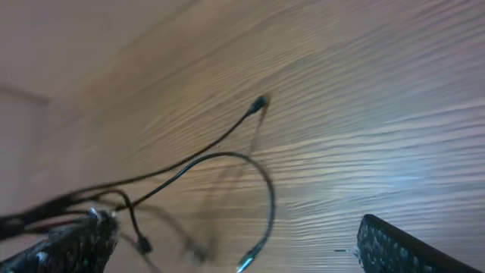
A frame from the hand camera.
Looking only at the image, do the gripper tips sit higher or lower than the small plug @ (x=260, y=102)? Lower.
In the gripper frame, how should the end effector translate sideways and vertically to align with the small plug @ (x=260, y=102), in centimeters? Right by 2.7 cm and down by 3.6 cm.
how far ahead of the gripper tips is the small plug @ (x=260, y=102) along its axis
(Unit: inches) 11.0 in.
